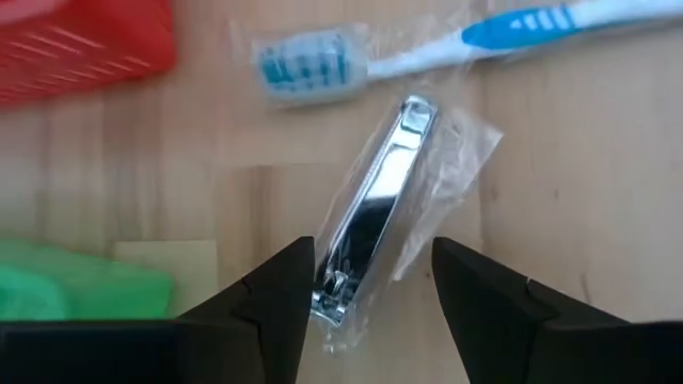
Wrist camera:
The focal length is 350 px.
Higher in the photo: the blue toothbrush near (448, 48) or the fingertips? the blue toothbrush near (448, 48)
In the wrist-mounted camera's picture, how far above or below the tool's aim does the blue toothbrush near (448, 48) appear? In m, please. up 0.062
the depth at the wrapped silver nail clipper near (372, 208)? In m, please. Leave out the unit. 0.113
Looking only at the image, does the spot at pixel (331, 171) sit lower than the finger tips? no
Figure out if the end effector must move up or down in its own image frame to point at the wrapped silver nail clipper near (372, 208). up
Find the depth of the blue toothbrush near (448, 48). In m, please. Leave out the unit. 0.114
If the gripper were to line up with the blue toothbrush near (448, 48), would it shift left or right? right
